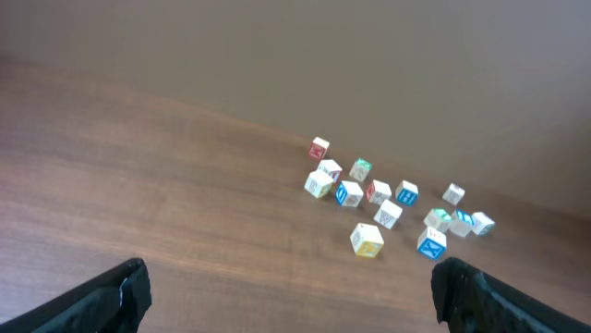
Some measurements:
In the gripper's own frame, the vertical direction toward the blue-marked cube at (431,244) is down.
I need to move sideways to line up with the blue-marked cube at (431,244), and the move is 7.7 in to the right.
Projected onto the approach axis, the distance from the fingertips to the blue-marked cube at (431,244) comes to 10.6 in.
